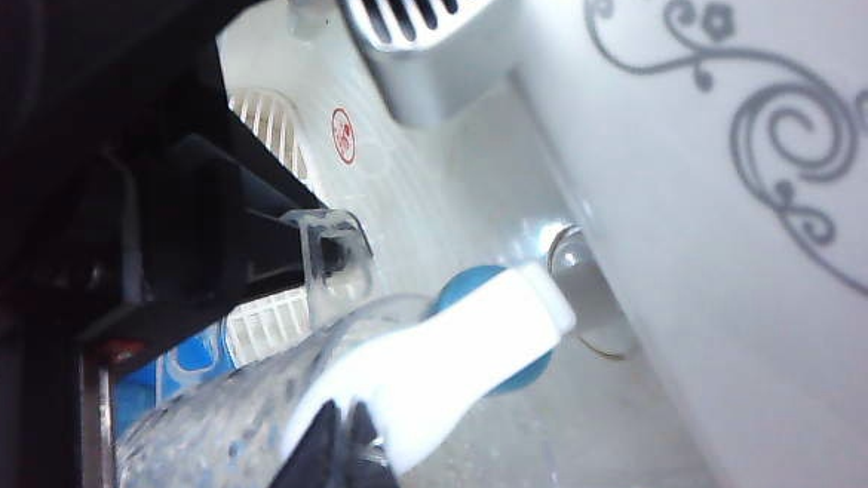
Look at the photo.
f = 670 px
The off-center distance of the vertical switch near x=445, y=361 from the gripper centerline is 1.6cm to the right.
The vertical switch near x=445, y=361 sits 10.7cm from the camera.
